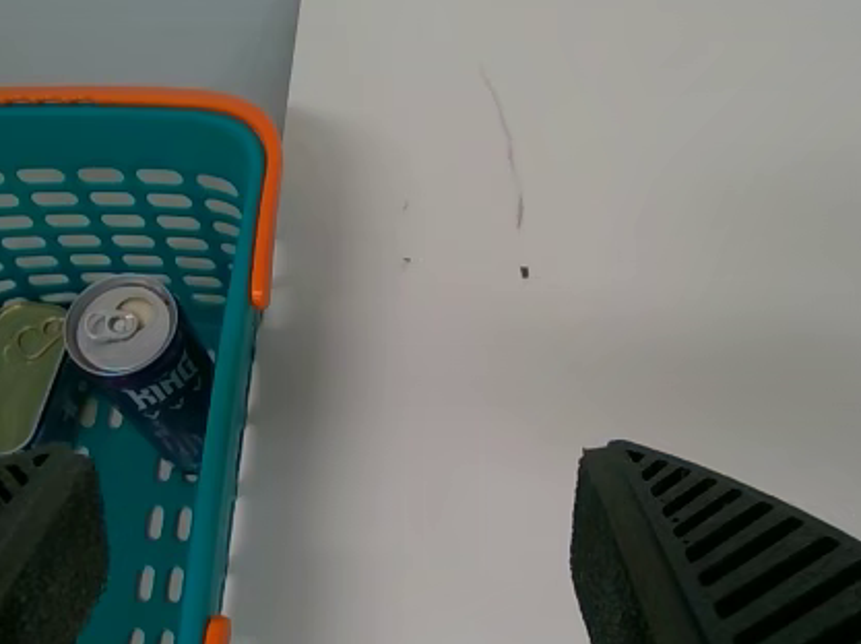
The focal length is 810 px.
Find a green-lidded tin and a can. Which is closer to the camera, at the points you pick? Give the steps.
Green-lidded tin: pixel (17, 403), depth ≈ 48.2 cm
Can: pixel (133, 341), depth ≈ 37.5 cm
Depths: 37.5 < 48.2
Closer: can
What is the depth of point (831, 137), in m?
0.42
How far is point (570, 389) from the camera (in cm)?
37.1
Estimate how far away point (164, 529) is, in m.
0.50
